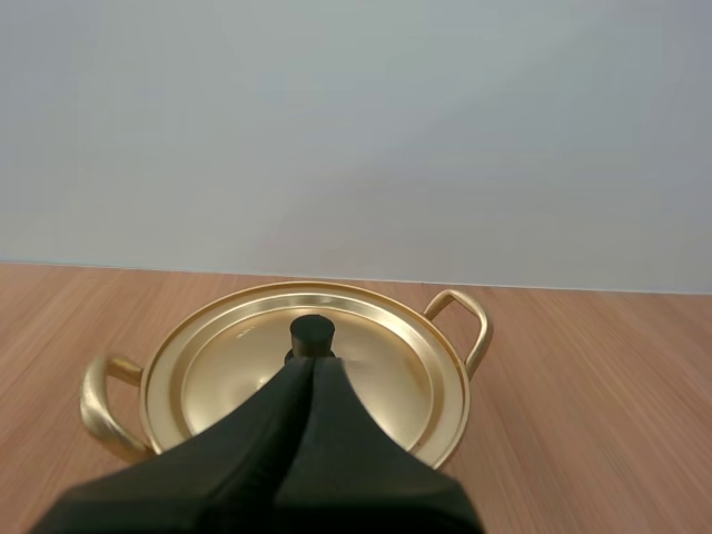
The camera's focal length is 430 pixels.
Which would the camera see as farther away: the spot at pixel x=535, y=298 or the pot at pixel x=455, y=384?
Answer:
the spot at pixel x=535, y=298
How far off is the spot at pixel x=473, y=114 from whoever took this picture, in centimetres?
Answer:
~37.4 cm
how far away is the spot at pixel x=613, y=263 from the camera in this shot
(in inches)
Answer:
~18.3 in
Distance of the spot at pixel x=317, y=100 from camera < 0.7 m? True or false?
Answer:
true
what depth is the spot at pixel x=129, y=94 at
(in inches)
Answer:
~13.5 in
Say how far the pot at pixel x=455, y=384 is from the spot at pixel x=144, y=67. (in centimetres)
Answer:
~32.6 cm
